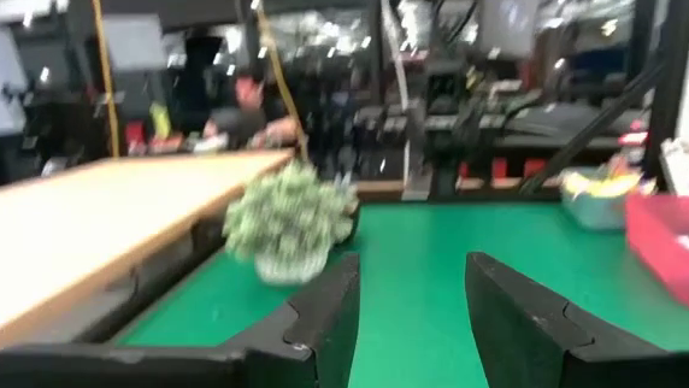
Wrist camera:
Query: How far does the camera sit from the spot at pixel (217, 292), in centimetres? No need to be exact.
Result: 50cm
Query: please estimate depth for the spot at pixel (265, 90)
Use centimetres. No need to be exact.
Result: 244cm
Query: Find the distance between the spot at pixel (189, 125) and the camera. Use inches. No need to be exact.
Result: 125in
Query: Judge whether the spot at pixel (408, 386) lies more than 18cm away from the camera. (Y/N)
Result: Y
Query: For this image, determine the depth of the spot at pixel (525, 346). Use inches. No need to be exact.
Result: 3in
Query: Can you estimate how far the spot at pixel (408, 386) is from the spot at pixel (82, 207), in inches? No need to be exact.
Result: 34in
